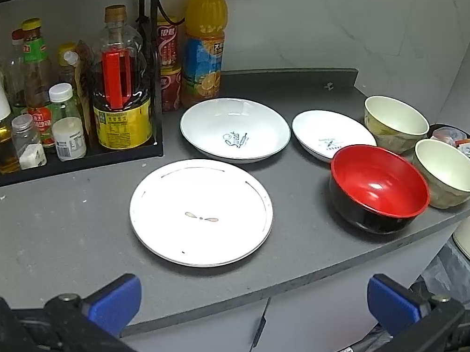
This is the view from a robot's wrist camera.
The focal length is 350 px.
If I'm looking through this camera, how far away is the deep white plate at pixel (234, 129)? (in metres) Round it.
0.66 metres
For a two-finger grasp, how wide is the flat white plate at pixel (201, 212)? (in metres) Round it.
0.20 metres
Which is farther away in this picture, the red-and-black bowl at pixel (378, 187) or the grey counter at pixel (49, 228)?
The red-and-black bowl
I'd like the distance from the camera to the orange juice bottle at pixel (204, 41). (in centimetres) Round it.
59 centimetres
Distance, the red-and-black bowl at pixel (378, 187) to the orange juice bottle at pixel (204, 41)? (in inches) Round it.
16 inches
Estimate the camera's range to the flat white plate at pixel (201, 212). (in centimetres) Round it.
49 centimetres
